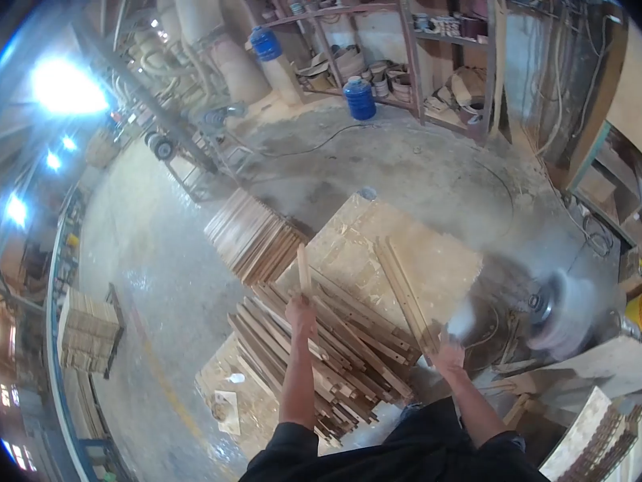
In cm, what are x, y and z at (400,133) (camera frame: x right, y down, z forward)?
(72.8, -101.3, 206.3)

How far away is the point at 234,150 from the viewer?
9.092 feet

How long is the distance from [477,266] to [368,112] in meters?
2.09

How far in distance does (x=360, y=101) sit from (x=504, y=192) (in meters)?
1.56

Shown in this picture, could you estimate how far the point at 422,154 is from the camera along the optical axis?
6.276 feet

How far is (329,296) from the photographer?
812 mm

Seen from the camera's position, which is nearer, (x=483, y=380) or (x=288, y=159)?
(x=483, y=380)

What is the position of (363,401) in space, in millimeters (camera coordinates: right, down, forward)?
(119, 467, 604)

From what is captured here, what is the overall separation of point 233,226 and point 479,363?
1.81 metres

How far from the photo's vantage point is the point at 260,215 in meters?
1.55

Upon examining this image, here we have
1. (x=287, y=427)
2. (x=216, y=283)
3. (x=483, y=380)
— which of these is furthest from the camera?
(x=216, y=283)

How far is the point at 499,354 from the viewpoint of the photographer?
1043 mm

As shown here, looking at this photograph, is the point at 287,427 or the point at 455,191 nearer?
the point at 287,427

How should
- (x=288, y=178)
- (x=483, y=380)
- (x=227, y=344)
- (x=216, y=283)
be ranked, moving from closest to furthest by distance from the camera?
(x=227, y=344)
(x=483, y=380)
(x=216, y=283)
(x=288, y=178)

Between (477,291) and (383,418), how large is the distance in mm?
946

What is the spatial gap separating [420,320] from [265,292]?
0.52 meters

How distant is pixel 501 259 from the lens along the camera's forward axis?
1.30m

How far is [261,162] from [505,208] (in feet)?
7.63

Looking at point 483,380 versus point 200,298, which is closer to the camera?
point 483,380

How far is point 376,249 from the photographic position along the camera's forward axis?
839 millimetres

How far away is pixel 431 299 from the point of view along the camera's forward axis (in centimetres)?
70.7

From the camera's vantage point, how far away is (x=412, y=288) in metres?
0.74

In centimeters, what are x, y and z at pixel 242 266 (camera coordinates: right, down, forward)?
(-49.7, 15.6, 150.0)
